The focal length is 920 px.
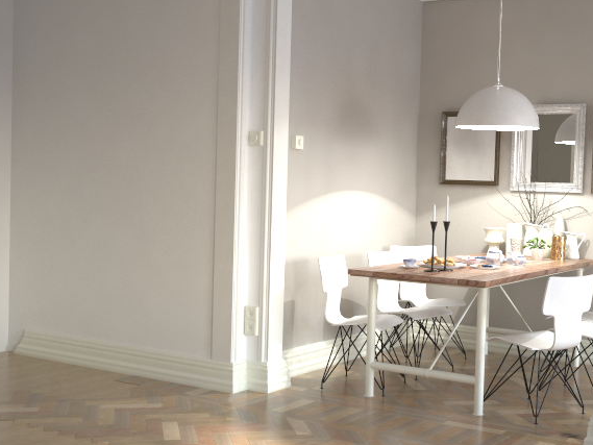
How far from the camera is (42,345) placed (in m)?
6.32

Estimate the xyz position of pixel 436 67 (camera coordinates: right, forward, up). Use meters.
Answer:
(1.08, 7.12, 1.21)

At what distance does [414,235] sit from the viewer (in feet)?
23.8

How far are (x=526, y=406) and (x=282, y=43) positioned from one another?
8.29 ft

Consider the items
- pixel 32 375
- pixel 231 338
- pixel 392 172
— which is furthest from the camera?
pixel 392 172

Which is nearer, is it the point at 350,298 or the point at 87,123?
the point at 87,123

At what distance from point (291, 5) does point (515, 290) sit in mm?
2770

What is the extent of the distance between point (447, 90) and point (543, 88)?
2.53 feet

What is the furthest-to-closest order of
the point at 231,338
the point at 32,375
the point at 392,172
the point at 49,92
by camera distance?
the point at 392,172, the point at 49,92, the point at 32,375, the point at 231,338

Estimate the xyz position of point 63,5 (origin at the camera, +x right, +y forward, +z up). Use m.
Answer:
(-1.53, 6.18, 1.43)

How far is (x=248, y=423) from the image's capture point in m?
4.74

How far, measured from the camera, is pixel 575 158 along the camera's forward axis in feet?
21.3

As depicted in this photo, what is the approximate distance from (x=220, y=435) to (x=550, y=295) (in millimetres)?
1839

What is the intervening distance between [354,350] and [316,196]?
3.90 ft

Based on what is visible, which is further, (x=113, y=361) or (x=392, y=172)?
(x=392, y=172)

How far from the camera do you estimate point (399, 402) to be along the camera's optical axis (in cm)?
524

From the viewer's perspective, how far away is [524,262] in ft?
19.0

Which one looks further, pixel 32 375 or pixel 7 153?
pixel 7 153

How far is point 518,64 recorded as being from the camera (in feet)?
22.1

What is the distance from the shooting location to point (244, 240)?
17.9 feet

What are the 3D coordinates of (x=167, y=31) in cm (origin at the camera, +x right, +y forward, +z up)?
(-78, 567, 116)

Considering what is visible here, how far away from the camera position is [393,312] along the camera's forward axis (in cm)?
597

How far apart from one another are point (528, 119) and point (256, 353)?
2.18 m
